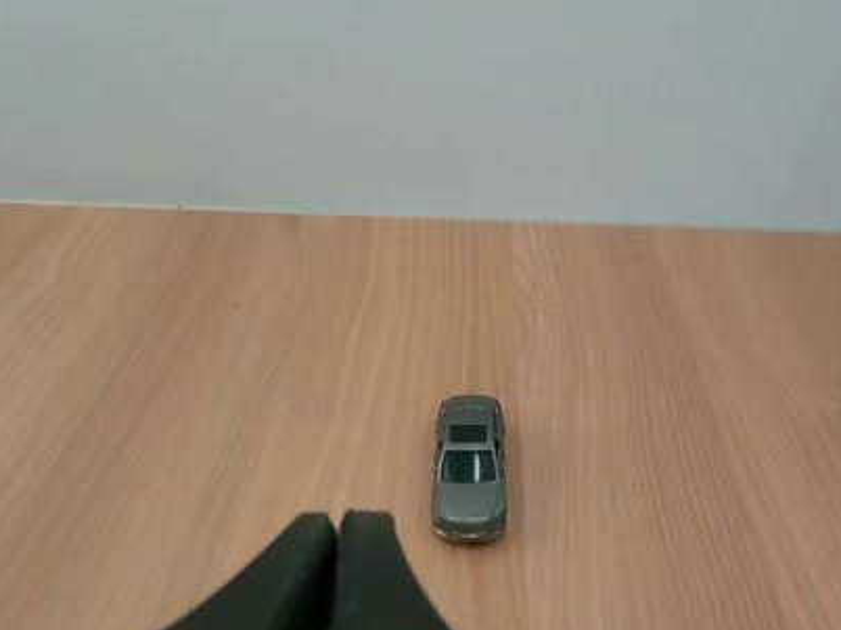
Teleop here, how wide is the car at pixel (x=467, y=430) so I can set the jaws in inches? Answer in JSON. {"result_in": 1.0}
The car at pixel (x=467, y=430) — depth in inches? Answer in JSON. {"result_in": 11.8}
